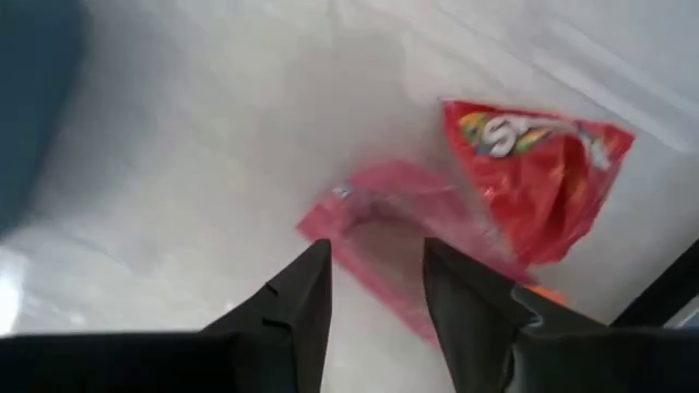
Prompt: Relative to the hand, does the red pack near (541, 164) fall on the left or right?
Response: Right.

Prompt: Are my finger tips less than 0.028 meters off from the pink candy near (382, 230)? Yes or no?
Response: No.

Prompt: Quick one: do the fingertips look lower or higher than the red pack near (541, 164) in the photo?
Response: Lower.

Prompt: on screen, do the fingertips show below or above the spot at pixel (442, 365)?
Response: Above.

